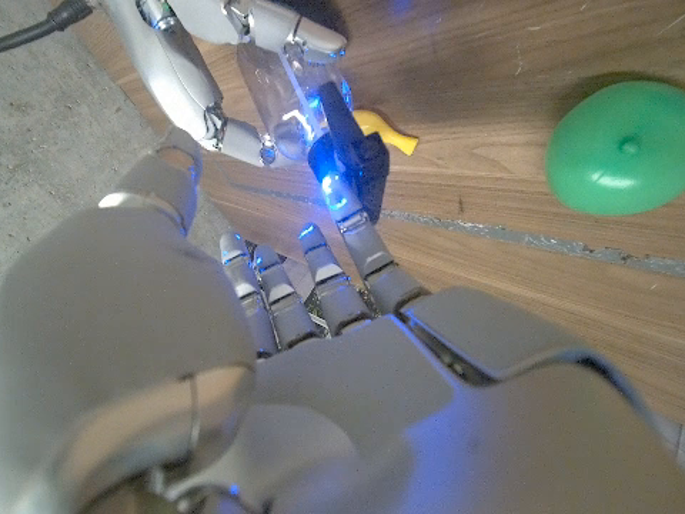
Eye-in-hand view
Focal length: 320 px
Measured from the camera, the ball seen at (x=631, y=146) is 19.6 centimetres away.
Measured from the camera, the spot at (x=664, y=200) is 20.7 centimetres away.
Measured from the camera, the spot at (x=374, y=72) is 31.0 centimetres away.
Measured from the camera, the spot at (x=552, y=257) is 36.1 centimetres away.
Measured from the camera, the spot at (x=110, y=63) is 62.8 centimetres away.
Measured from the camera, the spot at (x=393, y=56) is 29.1 centimetres away.
